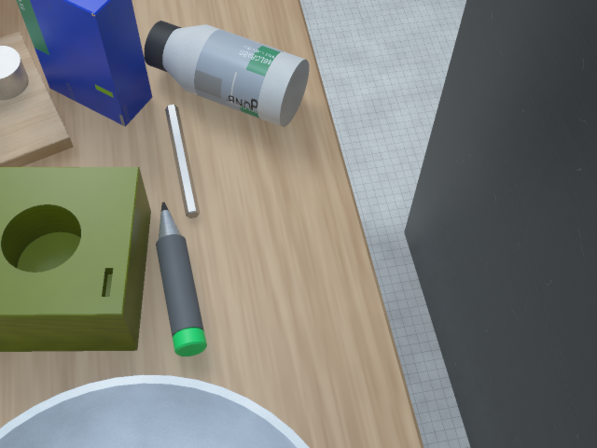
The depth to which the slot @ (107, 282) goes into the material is 0.7 cm.
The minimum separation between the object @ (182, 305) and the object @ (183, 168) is 0.9 cm.
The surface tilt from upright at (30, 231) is 0°.
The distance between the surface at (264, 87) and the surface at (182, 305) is 14.2 cm.
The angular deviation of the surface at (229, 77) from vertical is 40°.
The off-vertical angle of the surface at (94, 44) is 0°.
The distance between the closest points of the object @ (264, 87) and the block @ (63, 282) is 8.1 cm.
